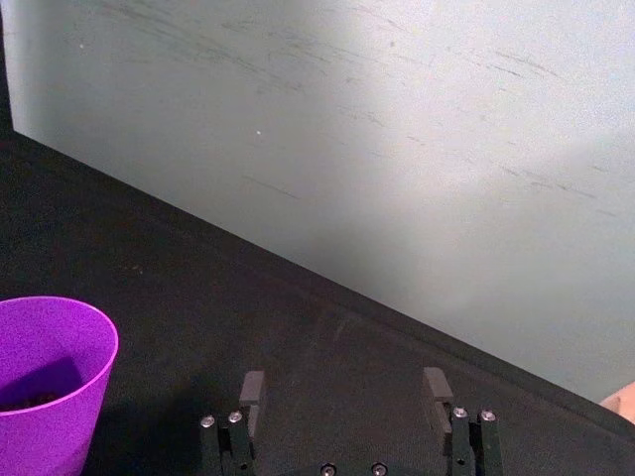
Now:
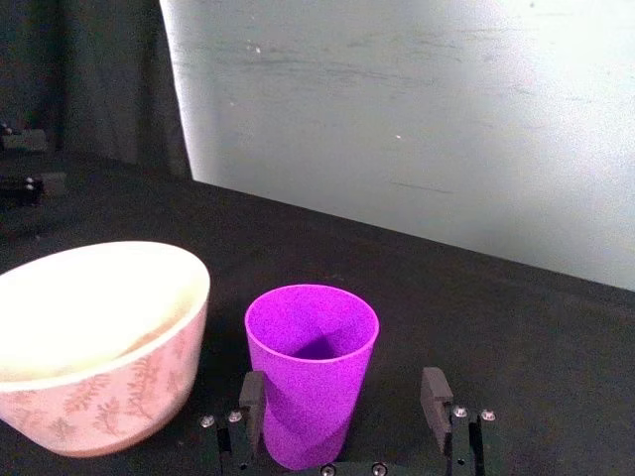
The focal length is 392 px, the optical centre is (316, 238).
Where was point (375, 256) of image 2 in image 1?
[190, 252]
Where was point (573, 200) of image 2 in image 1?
[398, 227]
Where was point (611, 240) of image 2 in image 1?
[420, 266]
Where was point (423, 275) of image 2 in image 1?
[232, 279]
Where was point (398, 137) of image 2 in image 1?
[258, 133]
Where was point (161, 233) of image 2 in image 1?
out of view
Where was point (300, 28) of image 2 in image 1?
out of view
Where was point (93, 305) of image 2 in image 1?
out of view
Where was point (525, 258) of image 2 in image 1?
[352, 271]
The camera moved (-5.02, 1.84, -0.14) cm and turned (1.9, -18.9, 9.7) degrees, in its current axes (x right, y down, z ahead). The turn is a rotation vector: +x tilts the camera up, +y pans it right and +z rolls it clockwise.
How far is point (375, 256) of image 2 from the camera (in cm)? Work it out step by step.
Same point in image 1: (190, 252)
Lens distortion: small
With the camera's turn undone = (190, 252) rotated by (-1.9, 18.9, -9.7) degrees = (328, 274)
Parallax in x = 328 - 375 = -47 px
Pixels from centre = 328 - 316 = 12 px
Depth = (focal length * move right - pixels from centre * move ahead) / parallax = (392 * (-5.02) - 12 * (-0.14)) / (-47) = (-1967.84 - (-1.68)) / (-47) = -1966.16 / (-47) = 41.8 cm
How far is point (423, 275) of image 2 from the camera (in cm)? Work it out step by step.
Same point in image 1: (232, 279)
Lens distortion: small
With the camera's turn undone = (232, 279) rotated by (-1.9, 18.9, -9.7) degrees = (371, 294)
Parallax in x = 371 - 423 = -52 px
Pixels from centre = 371 - 316 = 55 px
Depth = (focal length * move right - pixels from centre * move ahead) / parallax = (392 * (-5.02) - 55 * (-0.14)) / (-52) = (-1967.84 - (-7.7)) / (-52) = -1960.14 / (-52) = 37.7 cm
